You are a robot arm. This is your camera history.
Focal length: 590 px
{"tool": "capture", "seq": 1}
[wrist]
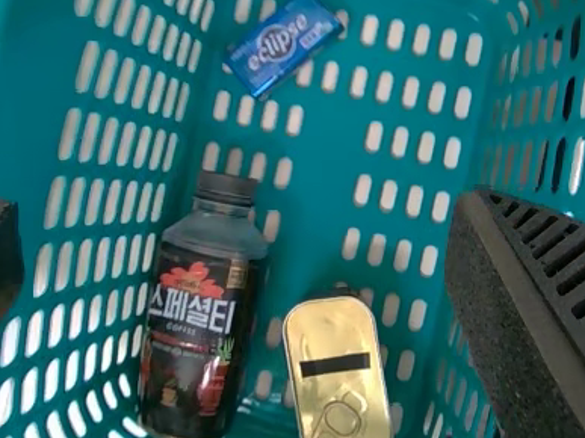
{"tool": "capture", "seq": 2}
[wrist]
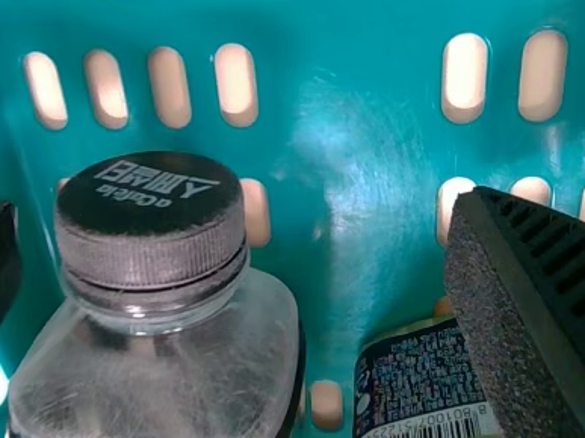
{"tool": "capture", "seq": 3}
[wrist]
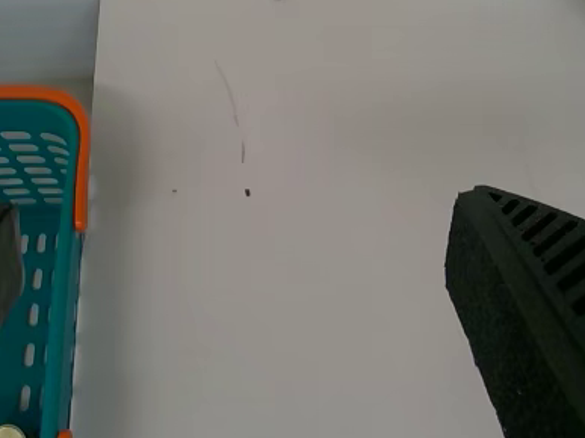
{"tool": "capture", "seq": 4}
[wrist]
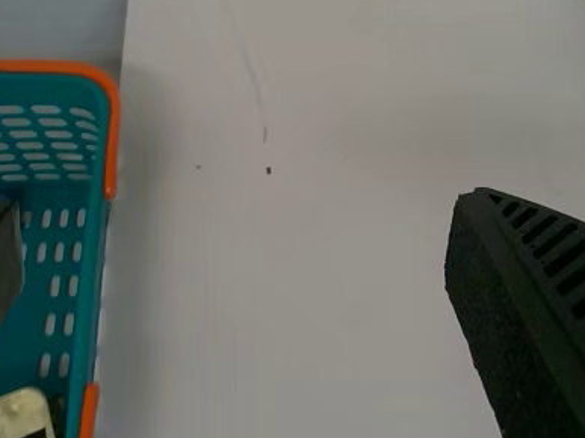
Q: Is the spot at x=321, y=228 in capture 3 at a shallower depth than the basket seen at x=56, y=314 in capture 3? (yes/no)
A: no
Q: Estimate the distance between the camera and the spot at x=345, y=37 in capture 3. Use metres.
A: approximately 0.529 m
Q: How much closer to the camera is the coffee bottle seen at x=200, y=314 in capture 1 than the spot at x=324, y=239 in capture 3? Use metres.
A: 0.105 m
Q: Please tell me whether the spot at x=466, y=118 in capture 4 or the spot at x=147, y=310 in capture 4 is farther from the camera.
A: the spot at x=466, y=118 in capture 4
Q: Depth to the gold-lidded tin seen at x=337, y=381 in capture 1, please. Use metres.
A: approximately 0.370 m
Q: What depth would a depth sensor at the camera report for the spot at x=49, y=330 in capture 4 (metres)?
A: approximately 0.568 m
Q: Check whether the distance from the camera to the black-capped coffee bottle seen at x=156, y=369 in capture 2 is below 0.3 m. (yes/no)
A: yes
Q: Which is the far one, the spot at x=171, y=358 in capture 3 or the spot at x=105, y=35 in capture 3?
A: the spot at x=105, y=35 in capture 3
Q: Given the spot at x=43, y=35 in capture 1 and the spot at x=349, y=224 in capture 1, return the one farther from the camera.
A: the spot at x=349, y=224 in capture 1
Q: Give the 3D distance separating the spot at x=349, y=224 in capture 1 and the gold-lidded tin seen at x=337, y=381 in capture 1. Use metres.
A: approximately 0.103 m
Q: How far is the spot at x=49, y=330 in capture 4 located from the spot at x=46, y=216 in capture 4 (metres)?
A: approximately 0.117 m
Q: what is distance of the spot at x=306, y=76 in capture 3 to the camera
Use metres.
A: approximately 0.512 m
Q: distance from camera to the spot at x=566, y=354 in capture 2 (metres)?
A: approximately 0.078 m
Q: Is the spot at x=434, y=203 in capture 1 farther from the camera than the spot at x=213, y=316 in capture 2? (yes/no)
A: yes
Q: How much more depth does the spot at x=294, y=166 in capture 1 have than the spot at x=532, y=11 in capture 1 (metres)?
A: approximately 0.087 m
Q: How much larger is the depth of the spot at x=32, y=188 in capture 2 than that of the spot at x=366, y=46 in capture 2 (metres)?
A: approximately 0.033 m
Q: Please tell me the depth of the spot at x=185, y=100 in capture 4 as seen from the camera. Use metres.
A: approximately 0.504 m
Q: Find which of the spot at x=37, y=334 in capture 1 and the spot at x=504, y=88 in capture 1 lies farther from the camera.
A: the spot at x=504, y=88 in capture 1
